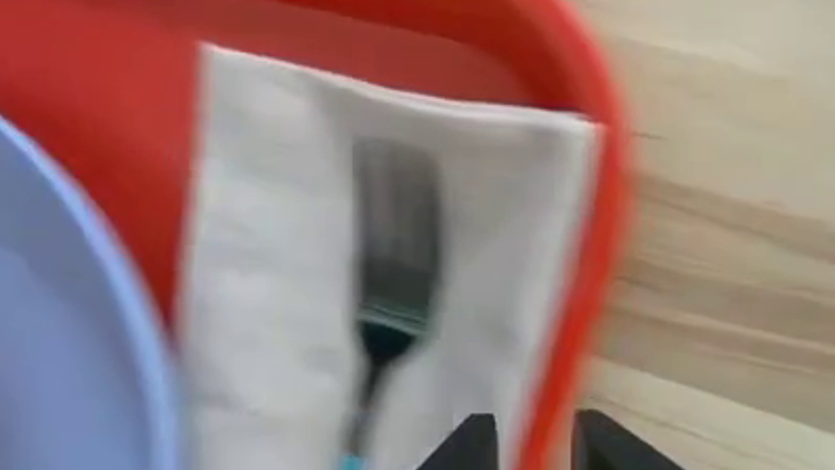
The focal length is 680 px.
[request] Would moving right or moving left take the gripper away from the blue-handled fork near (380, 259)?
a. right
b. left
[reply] a
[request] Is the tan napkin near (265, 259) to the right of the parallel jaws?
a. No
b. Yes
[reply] a
